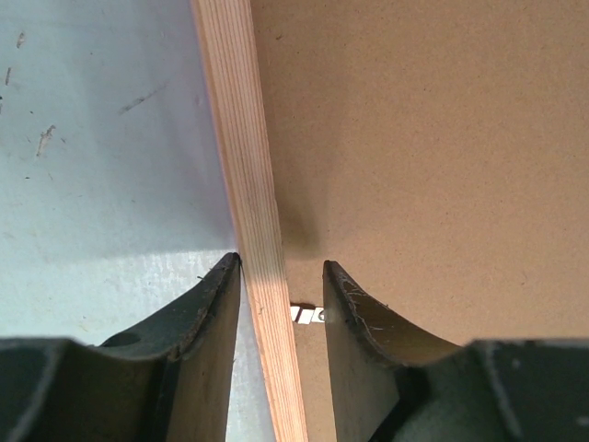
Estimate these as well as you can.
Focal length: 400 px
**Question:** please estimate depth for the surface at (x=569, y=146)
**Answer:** Maybe 0.166 m.

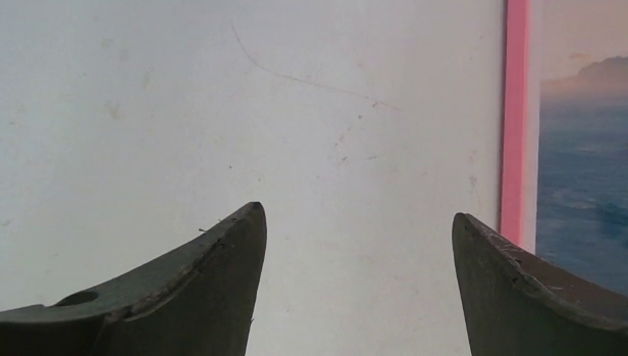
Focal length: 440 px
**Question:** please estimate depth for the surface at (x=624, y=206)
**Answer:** Maybe 0.400 m.

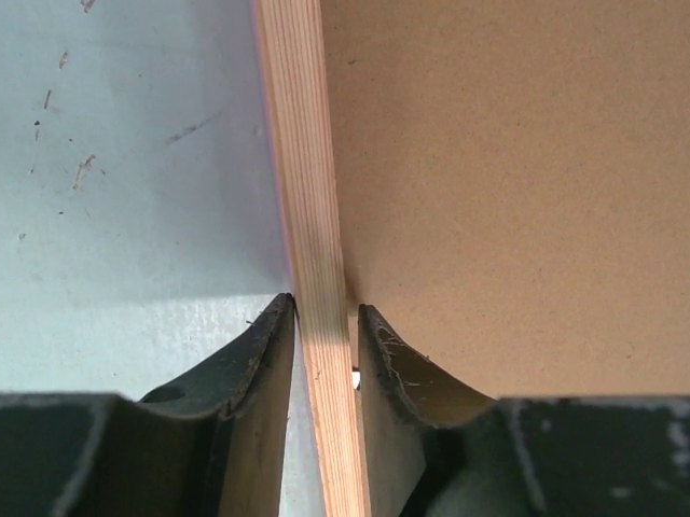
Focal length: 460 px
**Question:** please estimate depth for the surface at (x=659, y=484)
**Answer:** Maybe 0.031 m.

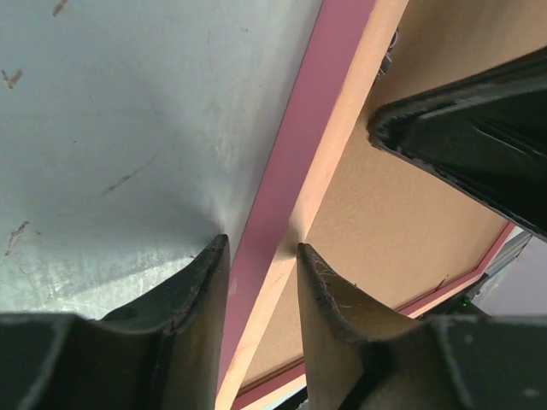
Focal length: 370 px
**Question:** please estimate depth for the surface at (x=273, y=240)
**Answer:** Maybe 0.146 m.

